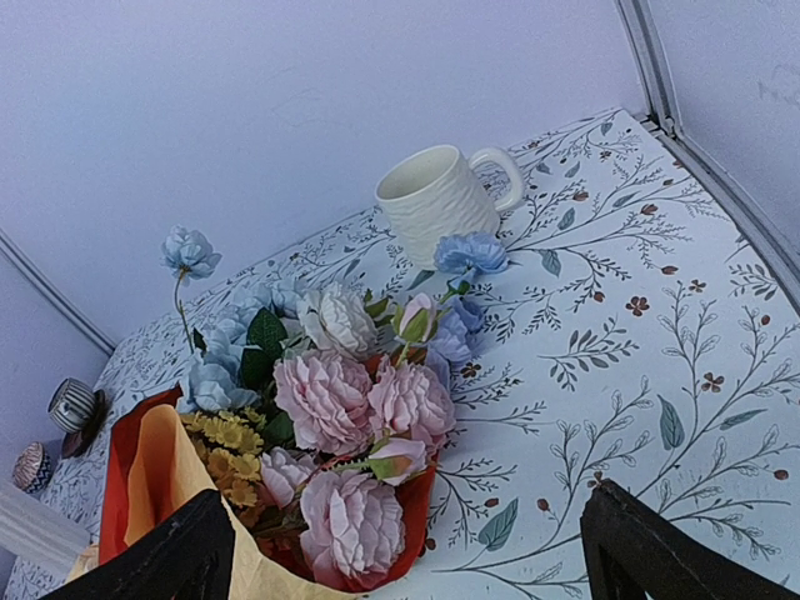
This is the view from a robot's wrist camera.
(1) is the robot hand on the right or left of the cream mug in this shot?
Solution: Left
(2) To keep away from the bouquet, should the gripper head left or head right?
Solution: Right
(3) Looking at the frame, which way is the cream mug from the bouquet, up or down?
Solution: Up
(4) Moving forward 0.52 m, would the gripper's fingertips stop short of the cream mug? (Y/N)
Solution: N
